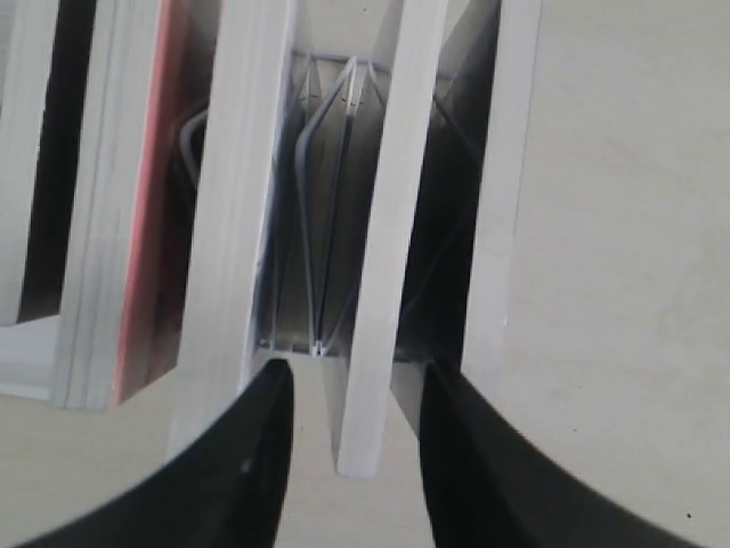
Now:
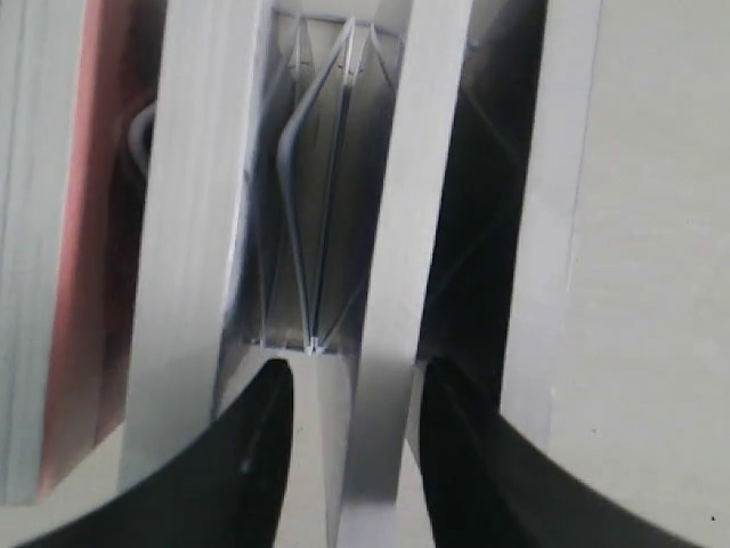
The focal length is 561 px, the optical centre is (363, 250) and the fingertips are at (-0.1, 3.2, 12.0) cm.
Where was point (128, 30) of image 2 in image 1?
[182, 57]
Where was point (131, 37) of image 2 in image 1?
[184, 63]
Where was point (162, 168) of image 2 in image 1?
[212, 153]
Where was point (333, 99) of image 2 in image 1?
[337, 126]
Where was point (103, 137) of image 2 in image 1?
[163, 134]
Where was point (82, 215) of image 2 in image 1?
[149, 198]
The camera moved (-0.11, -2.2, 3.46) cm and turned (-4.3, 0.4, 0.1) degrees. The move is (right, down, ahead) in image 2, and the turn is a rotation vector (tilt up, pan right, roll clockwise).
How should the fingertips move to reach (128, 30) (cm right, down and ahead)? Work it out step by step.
Match in image 1: (182, 57)
Lens distortion: small
Corrected for the turn = (182, 57) rotated by (4.3, -0.4, -0.1) degrees = (172, 8)
Shift in x = 172 - 128 = 44 px
Pixels from centre = 172 - 363 = -191 px
Depth = (focal length * move right - pixels from centre * move ahead) / shift = (561 * (-0.11) - (-191) * 3.46) / 44 = (-61.71 - (-660.86)) / 44 = 599.15 / 44 = 13.6 cm
Right of the camera = (x - centre x) * depth / focal length = (128 - 363) * 13.6 / 561 = -5.7 cm
Down from the camera = (y - centre y) * depth / focal length = (30 - 250) * 13.6 / 561 = -5.3 cm
From the fingertips = (right, down, depth) - fingertips = (-5.7, -5.3, 13.6) - (-0.1, 3.2, 12.0) = (-5.6, -8.5, 1.6) cm
Would the fingertips close on that exact spot? no
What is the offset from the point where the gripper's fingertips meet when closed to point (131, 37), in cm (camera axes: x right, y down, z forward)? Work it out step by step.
Match in image 1: (184, 63)
Lens distortion: small
Corrected for the turn = (184, 63) rotated by (4.3, -0.4, -0.1) degrees = (174, 15)
Shift in x = 174 - 131 = 43 px
Pixels from centre = 174 - 363 = -189 px
Depth = (focal length * move right - pixels from centre * move ahead) / shift = (561 * (-0.11) - (-189) * 3.46) / 43 = (-61.71 - (-653.94)) / 43 = 592.23 / 43 = 13.8 cm
Right of the camera = (x - centre x) * depth / focal length = (131 - 363) * 13.8 / 561 = -5.7 cm
Down from the camera = (y - centre y) * depth / focal length = (37 - 250) * 13.8 / 561 = -5.2 cm
From the fingertips = (right, down, depth) - fingertips = (-5.7, -5.2, 13.8) - (-0.1, 3.2, 12.0) = (-5.6, -8.4, 1.8) cm
Would the fingertips close on that exact spot? no
